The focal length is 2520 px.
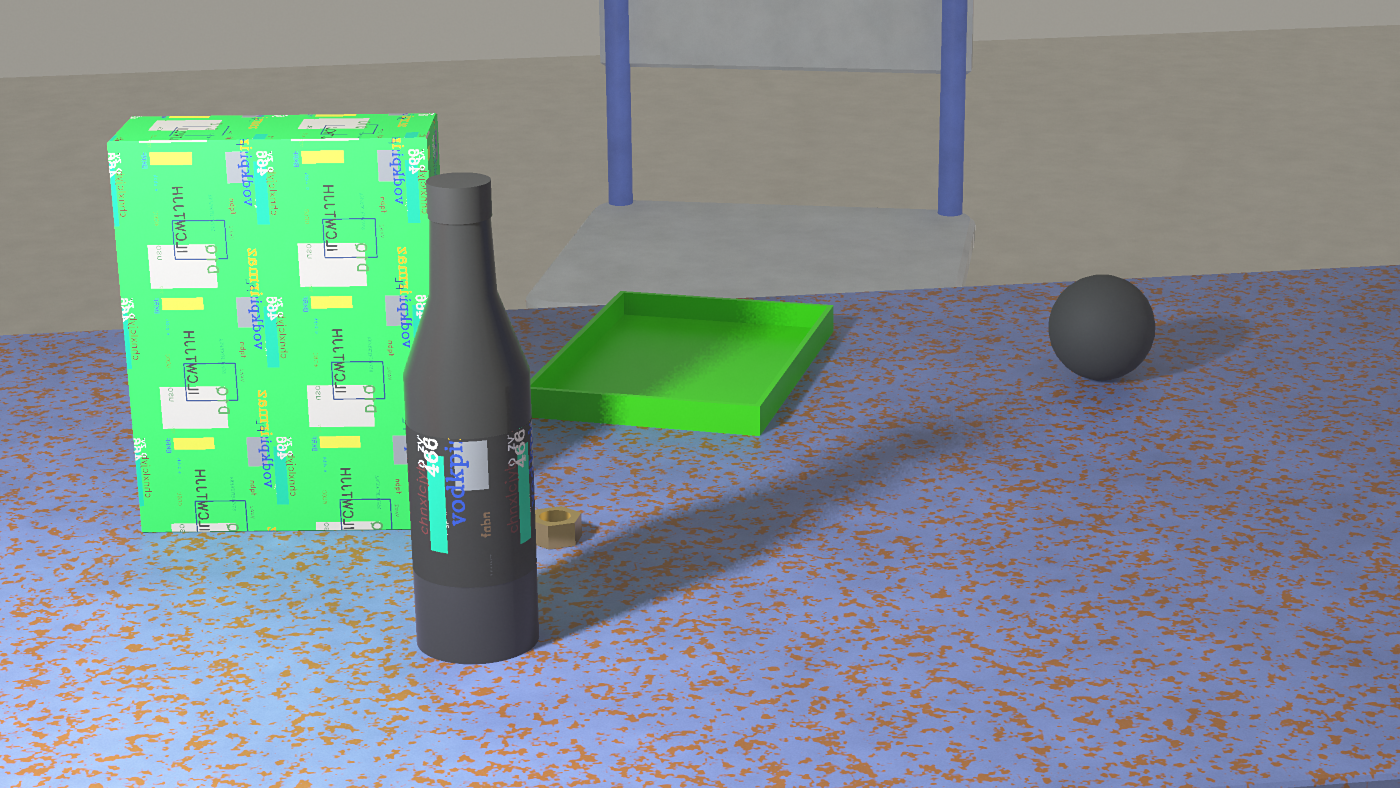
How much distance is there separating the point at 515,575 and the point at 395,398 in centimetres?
18.2

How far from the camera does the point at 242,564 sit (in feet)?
4.36

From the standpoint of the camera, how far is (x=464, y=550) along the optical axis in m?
1.19

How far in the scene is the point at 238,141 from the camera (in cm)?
129.9

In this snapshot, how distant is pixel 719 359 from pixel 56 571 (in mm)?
483

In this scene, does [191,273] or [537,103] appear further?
[537,103]

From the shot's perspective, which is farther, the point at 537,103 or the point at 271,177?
the point at 537,103

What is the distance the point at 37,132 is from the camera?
5319 millimetres

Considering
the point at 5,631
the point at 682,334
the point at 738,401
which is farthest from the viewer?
the point at 682,334

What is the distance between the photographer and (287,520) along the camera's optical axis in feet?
4.49

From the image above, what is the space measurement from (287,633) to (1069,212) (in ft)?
11.54

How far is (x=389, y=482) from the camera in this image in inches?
53.59

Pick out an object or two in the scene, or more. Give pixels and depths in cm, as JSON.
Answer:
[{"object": "box", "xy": [271, 314], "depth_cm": 133.0}, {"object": "nut", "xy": [557, 527], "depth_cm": 134.0}]

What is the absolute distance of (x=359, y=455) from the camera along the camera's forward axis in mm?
1356

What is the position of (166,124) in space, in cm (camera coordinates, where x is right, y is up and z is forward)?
(-28.2, 14.3, 133.5)

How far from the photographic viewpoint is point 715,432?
1512mm

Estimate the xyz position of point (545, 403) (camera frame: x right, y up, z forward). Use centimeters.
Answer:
(-9.4, -0.6, 153.5)

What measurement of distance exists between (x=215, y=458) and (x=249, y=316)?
0.273ft
